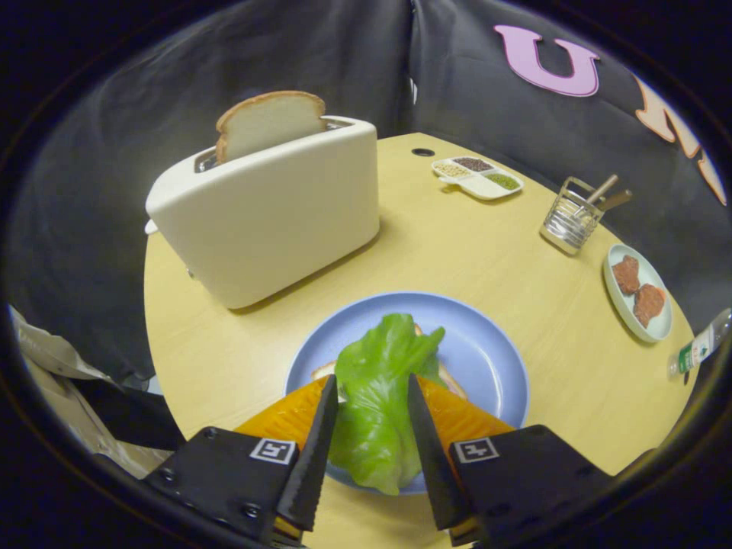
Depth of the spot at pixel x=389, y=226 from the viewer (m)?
0.35
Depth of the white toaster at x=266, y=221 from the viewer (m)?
0.19
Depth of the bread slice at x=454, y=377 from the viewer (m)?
0.19
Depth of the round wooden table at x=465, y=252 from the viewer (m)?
0.31
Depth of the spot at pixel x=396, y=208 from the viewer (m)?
0.37
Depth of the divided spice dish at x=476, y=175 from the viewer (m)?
0.41
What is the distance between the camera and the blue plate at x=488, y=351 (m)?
0.20
